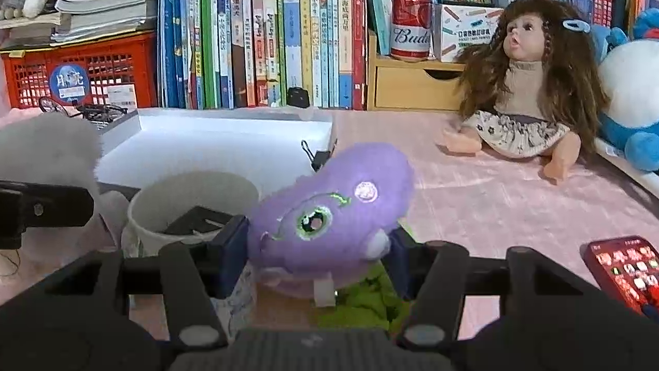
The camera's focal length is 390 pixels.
Q1. In this photo, which way must the doll travel vertically to reach the purple plush: up or down?
A1. down

Q2. Is the purple plush at a larger or smaller distance from the camera than the doll? Say farther or closer.
A2. closer

Q3. Across the image, toward the doll, which way does the purple plush need to go? Left or right?
A3. right

